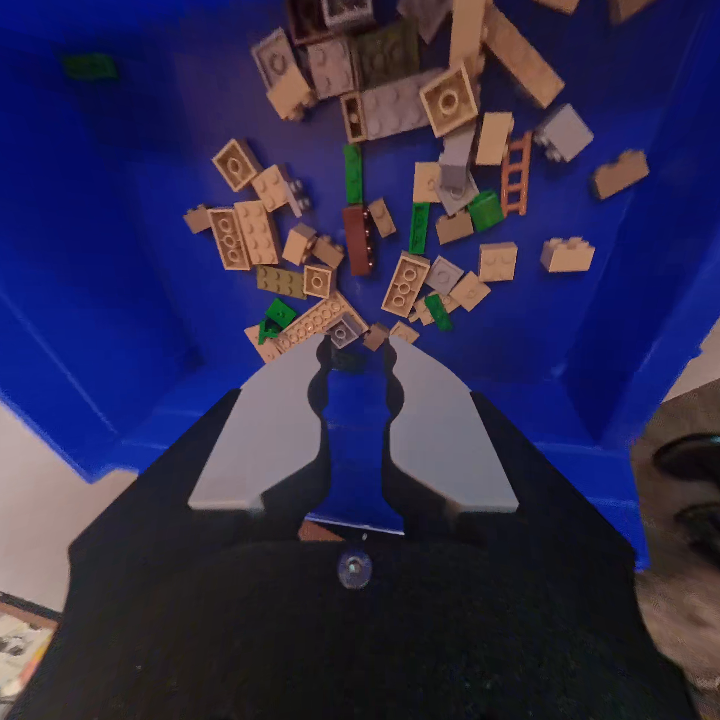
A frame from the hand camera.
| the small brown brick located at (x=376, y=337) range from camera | 190mm |
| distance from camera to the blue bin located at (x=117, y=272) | 176mm |
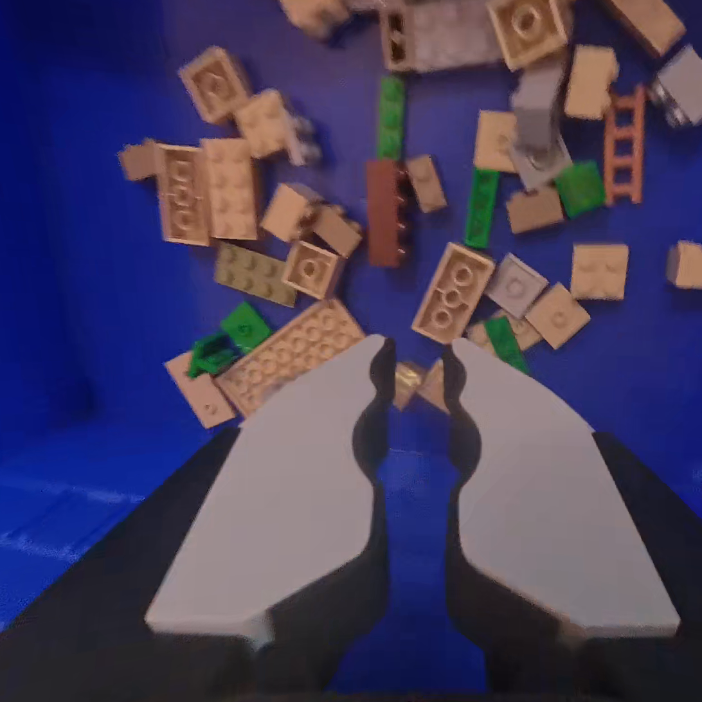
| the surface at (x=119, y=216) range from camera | 216mm |
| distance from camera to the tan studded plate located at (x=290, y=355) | 204mm |
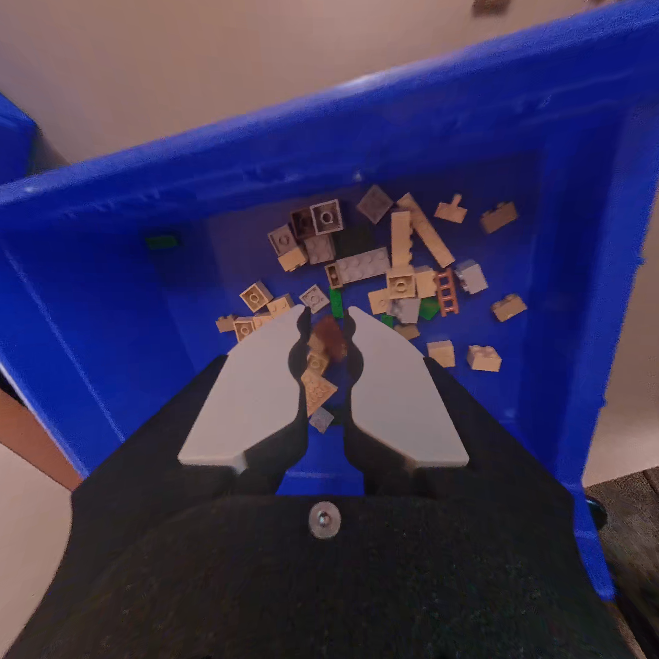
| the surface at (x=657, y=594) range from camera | 1258mm |
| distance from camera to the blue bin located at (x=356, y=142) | 97mm |
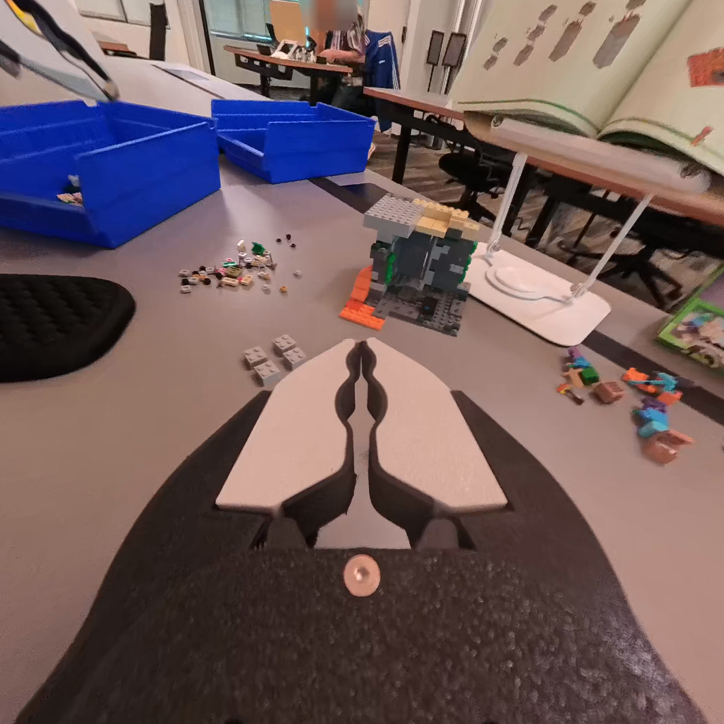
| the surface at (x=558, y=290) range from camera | 428mm |
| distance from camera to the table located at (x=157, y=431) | 220mm |
